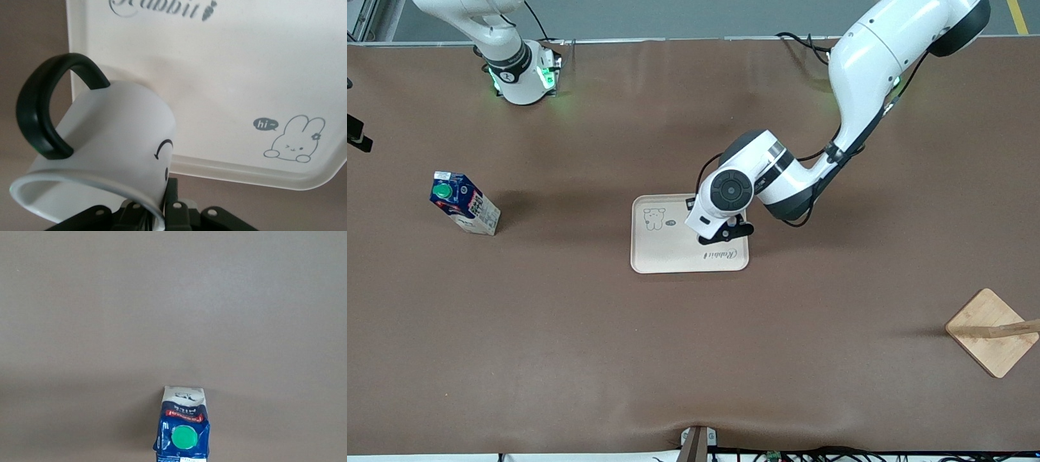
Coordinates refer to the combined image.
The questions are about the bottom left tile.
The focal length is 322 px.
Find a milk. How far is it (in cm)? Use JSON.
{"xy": [181, 430], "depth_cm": 43.3}
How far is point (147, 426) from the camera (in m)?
0.65
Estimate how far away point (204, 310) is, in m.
0.60
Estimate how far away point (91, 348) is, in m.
0.62
